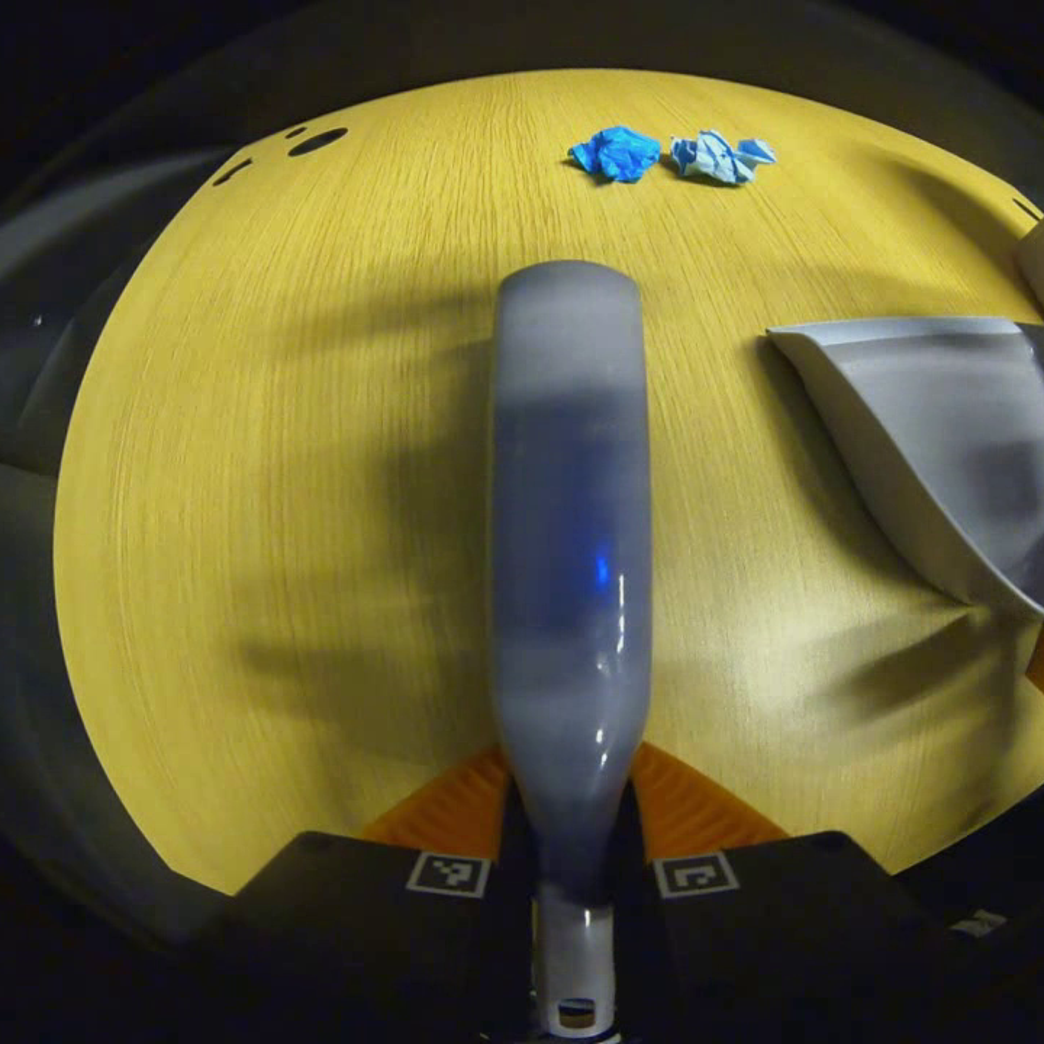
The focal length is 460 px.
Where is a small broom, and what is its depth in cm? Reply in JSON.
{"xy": [570, 522], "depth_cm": 10.9}
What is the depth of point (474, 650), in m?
0.15
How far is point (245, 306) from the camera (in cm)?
16.3
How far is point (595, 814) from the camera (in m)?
0.09
